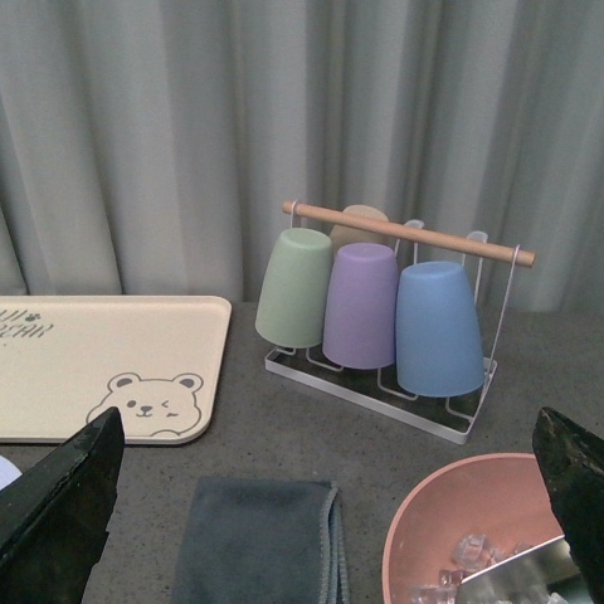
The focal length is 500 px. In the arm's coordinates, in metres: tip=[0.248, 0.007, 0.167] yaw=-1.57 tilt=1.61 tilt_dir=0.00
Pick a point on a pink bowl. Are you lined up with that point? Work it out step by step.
Pink bowl: at (466, 516)
Going straight down, the gripper lands: below the image
Gap right in the image ≈ 0.115 m
Gap up in the image ≈ 0.158 m
Image right, in the arm's axes = (cos(yaw), sin(yaw)) = (cos(-1.57), sin(-1.57)) = (0.001, -1.000)
Image up, in the arm's axes = (-sin(yaw), cos(yaw)) = (1.000, 0.001)
Move = gap right × image right + gap up × image up = 0.115 × (0.001, -1.000) + 0.158 × (1.000, 0.001) = (0.158, -0.115) m
Target = tip + move = (0.248, 0.007) + (0.158, -0.115) = (0.406, -0.108) m
Length of the move = √(0.158² + (-0.115)²) = 0.195 m
Lined up (within 0.02 m)? 0.195 ≥ 0.02, so no
